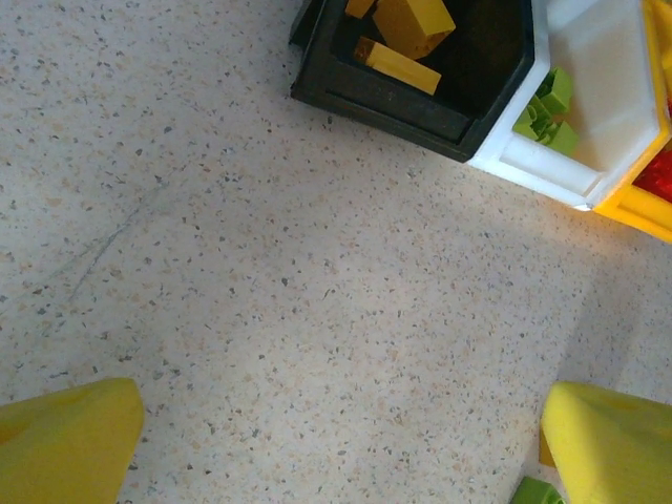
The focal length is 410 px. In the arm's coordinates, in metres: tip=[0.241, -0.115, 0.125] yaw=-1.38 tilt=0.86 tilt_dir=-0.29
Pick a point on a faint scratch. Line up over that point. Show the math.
Faint scratch: at (105, 246)
Spot straight below the gripper: (225, 380)
Offset right in the image ≈ -0.058 m
Offset up in the image ≈ 0.057 m
Image right, in the arm's axes = (cos(yaw), sin(yaw)) = (cos(-1.38), sin(-1.38)) = (0.190, -0.982)
Image up, in the arm's axes = (-sin(yaw), cos(yaw)) = (0.982, 0.190)
Move = offset right * image right + offset up * image up = -0.058 * (0.190, -0.982) + 0.057 * (0.982, 0.190) = (0.045, 0.068) m
Goal = tip + move = (0.241, -0.115) + (0.045, 0.068) = (0.286, -0.047) m
Distance to move = sqrt(0.045^2 + 0.068^2) = 0.082 m
Lined up before moving (within 0.02 m)? 0.082 >= 0.02, so no
